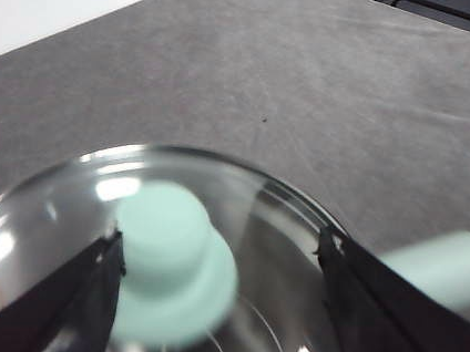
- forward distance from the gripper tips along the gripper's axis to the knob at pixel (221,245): 4 centimetres
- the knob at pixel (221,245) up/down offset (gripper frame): 3 centimetres down
